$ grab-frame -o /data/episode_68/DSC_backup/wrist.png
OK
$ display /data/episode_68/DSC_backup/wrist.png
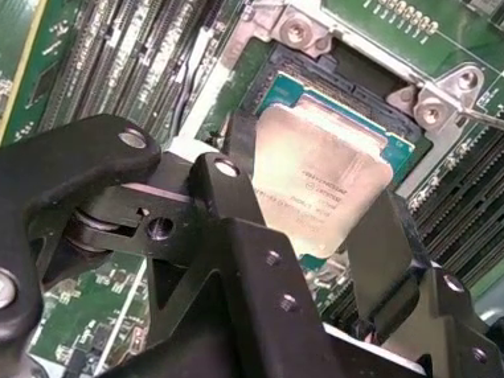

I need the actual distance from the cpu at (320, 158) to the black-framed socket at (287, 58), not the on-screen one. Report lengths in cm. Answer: Roughly 3.0 cm in a straight line.
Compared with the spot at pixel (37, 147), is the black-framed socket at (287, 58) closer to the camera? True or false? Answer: false
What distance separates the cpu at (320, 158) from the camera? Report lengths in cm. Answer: The cpu at (320, 158) sits about 14.7 cm away.
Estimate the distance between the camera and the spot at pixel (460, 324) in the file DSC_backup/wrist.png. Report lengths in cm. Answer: 9.8 cm.
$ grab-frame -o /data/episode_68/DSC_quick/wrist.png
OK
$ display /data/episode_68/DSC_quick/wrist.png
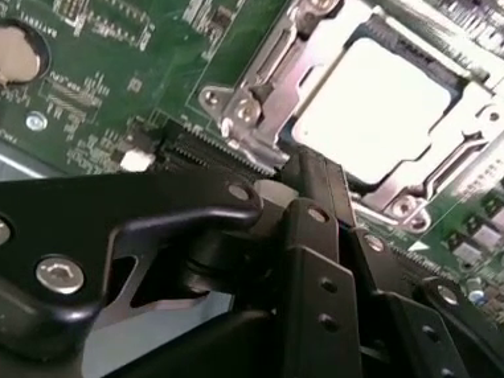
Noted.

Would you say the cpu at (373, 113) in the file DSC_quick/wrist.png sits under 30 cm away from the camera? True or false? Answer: true
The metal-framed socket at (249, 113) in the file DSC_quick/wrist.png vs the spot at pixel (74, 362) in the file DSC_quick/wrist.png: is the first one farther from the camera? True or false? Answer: true
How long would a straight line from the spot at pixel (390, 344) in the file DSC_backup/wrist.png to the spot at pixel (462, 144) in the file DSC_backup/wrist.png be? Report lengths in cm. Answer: approx 7.6 cm
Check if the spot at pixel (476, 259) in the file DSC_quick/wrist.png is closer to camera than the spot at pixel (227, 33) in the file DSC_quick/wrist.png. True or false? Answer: false
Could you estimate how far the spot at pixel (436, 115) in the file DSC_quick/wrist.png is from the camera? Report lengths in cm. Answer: 17.4 cm or so.
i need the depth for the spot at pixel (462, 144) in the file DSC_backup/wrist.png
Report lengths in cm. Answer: Maybe 16.3 cm.
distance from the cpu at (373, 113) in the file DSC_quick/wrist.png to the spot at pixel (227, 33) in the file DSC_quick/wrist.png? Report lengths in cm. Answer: I'd say 5.5 cm.
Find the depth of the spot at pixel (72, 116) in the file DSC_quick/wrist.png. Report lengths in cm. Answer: It's roughly 20.1 cm from the lens.
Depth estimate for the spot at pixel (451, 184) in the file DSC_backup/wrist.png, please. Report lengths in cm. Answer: Roughly 17.1 cm.
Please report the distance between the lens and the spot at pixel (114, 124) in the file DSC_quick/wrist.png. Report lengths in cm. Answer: Maybe 20.0 cm.
